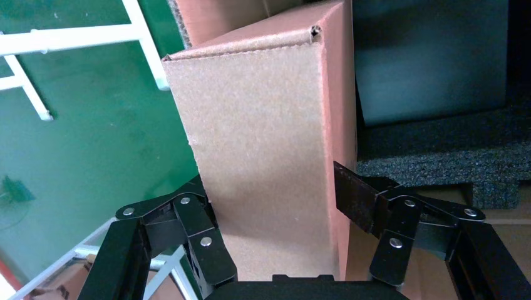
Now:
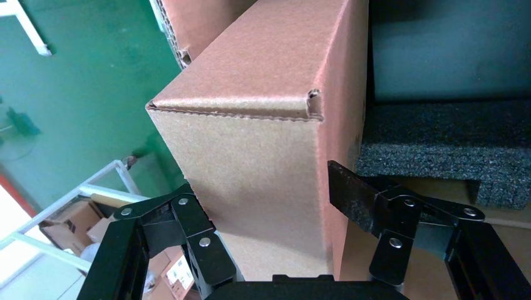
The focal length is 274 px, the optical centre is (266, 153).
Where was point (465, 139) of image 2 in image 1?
[450, 146]
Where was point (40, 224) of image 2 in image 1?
[30, 293]
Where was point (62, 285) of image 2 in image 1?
out of view
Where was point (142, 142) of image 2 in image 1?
[139, 197]
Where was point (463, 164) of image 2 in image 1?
[453, 168]
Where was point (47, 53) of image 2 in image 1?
[49, 118]
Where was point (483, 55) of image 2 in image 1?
[451, 76]
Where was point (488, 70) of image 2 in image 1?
[458, 88]
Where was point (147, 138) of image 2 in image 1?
[144, 192]
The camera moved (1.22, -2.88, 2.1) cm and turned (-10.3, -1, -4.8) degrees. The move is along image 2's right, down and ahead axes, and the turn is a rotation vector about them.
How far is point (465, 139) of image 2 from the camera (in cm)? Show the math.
Same point in image 1: (450, 146)
Lens distortion: small
Without the rotation = (450, 146) rotated by (10.3, 1, 4.8) degrees = (462, 112)
Parallax in y = 112 - 139 = -27 px
Pixels from centre = 112 - 153 = -41 px
Depth = (focal length × move down - pixels from centre × move ahead) / parallax = (274 × (-2.88) - (-41) × 2.1) / (-27) = (-789.12 - (-86.1)) / (-27) = -703.02 / (-27) = 26.0 cm
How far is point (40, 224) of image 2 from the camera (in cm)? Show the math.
Same point in image 1: (30, 293)
Lens distortion: small
Without the rotation = (30, 293) rotated by (10.3, 1, 4.8) degrees = (45, 216)
Parallax in y = 216 - 224 = -8 px, too small to triangulate
Estimated depth ≈ 143.0 cm
